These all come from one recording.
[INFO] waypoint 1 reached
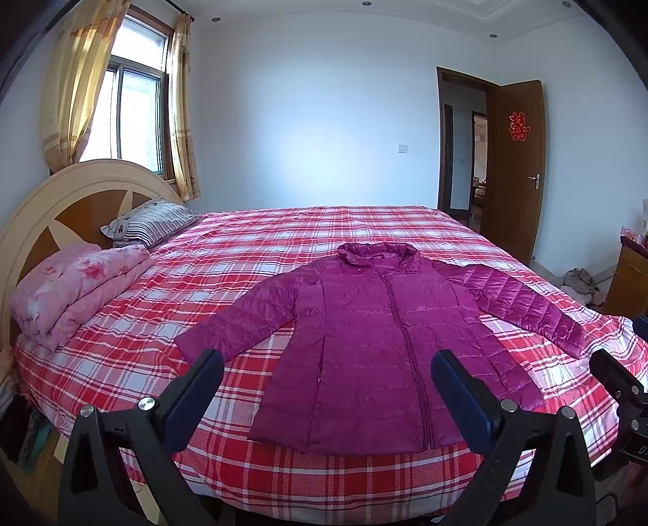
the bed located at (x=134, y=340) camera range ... 0.403 metres.
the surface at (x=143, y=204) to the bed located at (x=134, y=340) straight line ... 1.166 metres.
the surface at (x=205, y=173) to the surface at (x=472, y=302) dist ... 2.554 metres.
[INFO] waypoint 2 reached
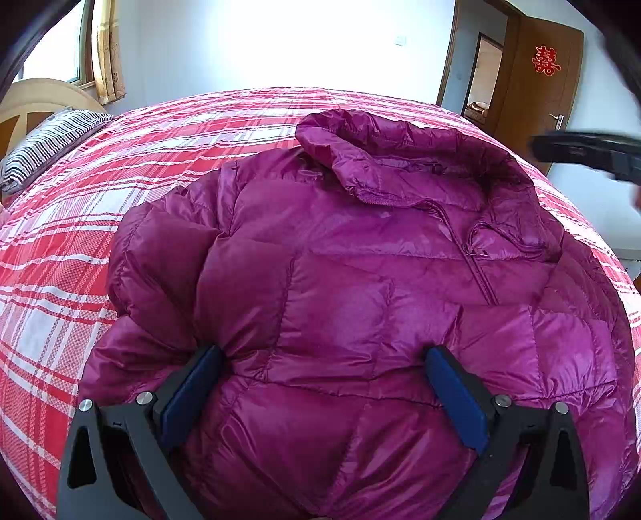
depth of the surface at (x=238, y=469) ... 0.063 metres.
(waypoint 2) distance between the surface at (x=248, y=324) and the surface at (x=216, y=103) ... 0.701 metres.
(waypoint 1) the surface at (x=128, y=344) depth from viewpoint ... 0.389 metres.
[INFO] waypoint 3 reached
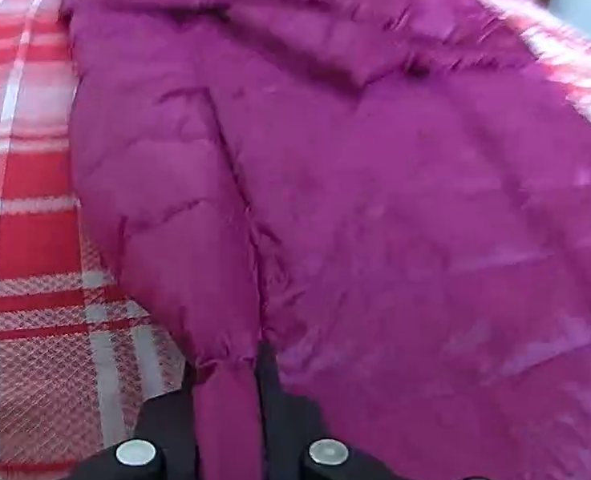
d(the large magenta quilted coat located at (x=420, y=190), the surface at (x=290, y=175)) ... 0.057 metres.
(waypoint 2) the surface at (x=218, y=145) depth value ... 0.275 metres.
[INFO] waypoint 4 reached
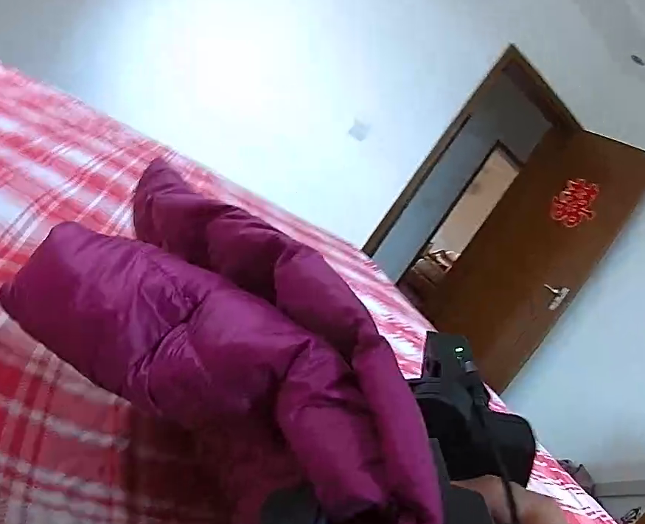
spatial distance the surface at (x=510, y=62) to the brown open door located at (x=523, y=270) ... 1.281 metres.
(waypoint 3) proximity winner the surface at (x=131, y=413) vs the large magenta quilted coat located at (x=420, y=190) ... The surface at (x=131, y=413).
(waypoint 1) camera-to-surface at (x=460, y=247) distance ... 0.840 metres.
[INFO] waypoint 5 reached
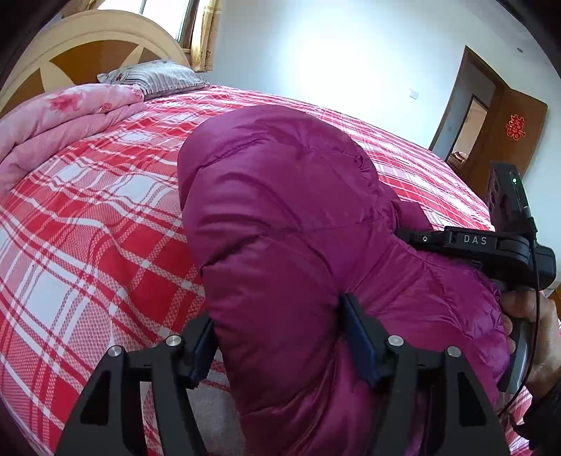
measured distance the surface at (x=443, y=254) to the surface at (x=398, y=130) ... 2.307 metres.
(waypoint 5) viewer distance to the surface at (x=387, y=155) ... 0.540 metres.
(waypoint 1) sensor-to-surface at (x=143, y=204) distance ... 1.149 metres.
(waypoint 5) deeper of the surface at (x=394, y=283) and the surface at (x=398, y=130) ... The surface at (x=398, y=130).
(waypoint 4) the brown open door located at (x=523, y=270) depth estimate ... 2.480 metres.
